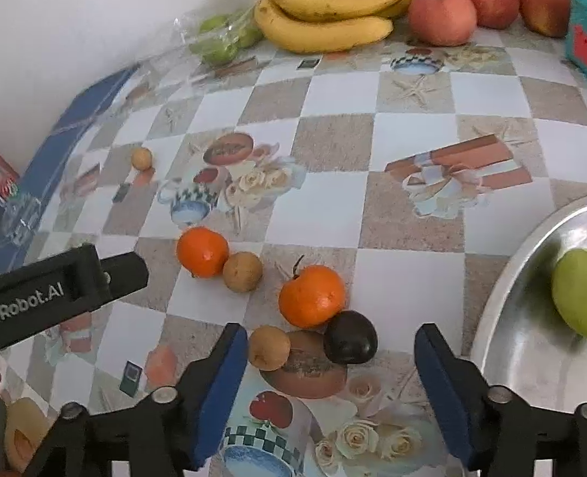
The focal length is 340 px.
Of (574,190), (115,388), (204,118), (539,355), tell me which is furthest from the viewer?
(204,118)

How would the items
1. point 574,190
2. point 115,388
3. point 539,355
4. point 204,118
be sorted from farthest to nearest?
point 204,118, point 115,388, point 574,190, point 539,355

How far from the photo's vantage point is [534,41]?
24.6 centimetres

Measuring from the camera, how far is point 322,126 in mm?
264

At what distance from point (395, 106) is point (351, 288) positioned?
0.157 m

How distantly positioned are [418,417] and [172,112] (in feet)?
1.261

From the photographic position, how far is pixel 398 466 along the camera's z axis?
0.440 feet

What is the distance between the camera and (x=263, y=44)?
38.7 centimetres

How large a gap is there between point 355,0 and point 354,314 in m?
0.299

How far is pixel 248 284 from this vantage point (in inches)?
7.90

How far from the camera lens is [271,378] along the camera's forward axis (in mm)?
181

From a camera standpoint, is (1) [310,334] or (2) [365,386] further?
(1) [310,334]

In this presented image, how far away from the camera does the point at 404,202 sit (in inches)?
8.14

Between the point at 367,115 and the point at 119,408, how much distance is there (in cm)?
30.0

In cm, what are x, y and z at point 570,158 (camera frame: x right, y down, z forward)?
(19.8, -6.0, 17.5)

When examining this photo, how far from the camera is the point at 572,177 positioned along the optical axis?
16.9 centimetres

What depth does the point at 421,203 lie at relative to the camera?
202mm

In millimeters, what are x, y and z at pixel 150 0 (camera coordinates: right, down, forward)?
(-257, -403, 428)

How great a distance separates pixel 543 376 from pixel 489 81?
240mm

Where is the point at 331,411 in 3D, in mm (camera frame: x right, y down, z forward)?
(18, 92, 161)

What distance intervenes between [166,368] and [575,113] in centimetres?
37.3

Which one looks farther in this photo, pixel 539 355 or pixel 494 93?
pixel 494 93

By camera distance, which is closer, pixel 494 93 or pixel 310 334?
pixel 310 334
